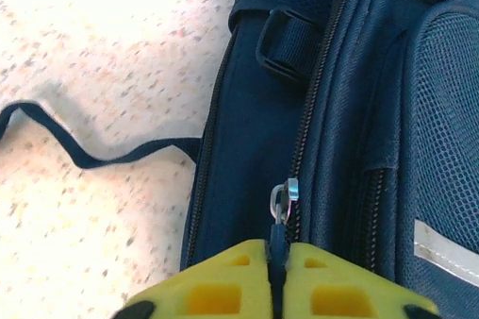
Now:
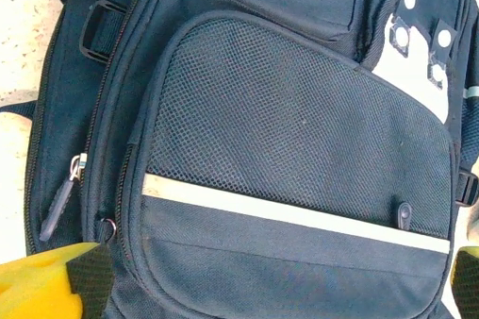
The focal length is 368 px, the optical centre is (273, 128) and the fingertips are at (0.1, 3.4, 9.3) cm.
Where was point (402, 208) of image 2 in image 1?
out of view
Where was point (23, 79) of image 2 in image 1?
[168, 124]
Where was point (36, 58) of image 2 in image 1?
[180, 103]
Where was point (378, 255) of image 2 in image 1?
out of view
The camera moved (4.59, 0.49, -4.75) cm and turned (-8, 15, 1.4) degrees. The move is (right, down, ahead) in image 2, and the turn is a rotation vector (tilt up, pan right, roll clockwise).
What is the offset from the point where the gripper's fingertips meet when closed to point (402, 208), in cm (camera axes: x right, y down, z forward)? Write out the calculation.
Same point in image 1: out of view, so can't triangulate
Depth by eye: about 24.9 cm
Right of the camera = (x - centre x) * depth / focal length = (402 - 273) * 24.9 / 368 = 8.7 cm
Down from the camera = (y - centre y) * depth / focal length = (208 - 128) * 24.9 / 368 = 5.4 cm
Offset = (right, down, depth) - fingertips = (8.7, 5.4, 24.9) - (0.1, 3.4, 9.3) = (8.6, 2.0, 15.6) cm
Between the fingers? no
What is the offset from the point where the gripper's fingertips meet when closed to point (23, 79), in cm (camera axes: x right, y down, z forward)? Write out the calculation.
Same point in image 1: (168, 124)
Lens distortion: small, but the point shifts too little to triangulate reliably
Depth by eye: about 22.7 cm
Right of the camera: about -15.6 cm
Down from the camera: about -3.1 cm
Offset = (right, down, depth) - fingertips = (-15.6, -3.1, 22.7) - (0.1, 3.4, 9.3) = (-15.7, -6.5, 13.4) cm
Between the fingers? no
